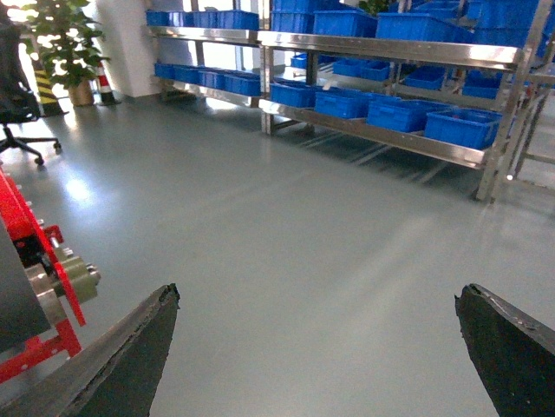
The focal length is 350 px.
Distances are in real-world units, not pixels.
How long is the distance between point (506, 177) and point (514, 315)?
2534mm

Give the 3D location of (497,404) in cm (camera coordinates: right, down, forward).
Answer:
(5.1, 4.5, 8.3)

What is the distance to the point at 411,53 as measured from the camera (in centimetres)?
209.1

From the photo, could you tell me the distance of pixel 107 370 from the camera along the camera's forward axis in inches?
2.62

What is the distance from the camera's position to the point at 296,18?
2556 mm

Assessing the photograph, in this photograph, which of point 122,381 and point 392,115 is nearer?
point 122,381

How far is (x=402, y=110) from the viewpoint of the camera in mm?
2337

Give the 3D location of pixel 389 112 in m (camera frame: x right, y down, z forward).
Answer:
(0.736, -0.719, 2.408)

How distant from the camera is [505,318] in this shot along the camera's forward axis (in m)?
0.08

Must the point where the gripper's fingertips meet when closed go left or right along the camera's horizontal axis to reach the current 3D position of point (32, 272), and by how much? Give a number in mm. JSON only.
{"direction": "left", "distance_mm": 340}

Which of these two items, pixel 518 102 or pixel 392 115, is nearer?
pixel 518 102

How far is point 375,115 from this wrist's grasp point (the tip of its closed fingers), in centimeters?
258.1

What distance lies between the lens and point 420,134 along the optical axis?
7.678ft

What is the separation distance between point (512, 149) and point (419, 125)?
0.61 metres

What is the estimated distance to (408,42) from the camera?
6.823ft

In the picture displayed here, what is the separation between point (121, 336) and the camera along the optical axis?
7.5 centimetres

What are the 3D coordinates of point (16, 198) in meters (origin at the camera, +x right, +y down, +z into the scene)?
(-0.473, -0.032, 0.616)

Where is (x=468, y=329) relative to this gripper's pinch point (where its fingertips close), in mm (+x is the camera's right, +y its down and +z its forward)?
(41, 8, -8)

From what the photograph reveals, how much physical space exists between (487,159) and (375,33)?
116.5 cm

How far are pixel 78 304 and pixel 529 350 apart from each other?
52.3 cm

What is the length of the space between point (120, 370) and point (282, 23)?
3010 mm

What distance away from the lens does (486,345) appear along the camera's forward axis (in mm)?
86

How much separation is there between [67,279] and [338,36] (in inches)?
95.41

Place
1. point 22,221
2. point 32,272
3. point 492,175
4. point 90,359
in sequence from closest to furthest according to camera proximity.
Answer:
point 90,359 < point 32,272 < point 22,221 < point 492,175

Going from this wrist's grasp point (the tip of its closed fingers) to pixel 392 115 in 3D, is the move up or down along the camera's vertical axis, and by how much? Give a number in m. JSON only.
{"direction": "up", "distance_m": 0.717}

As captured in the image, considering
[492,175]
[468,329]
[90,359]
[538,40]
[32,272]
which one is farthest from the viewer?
[492,175]

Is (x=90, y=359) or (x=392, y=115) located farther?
(x=392, y=115)
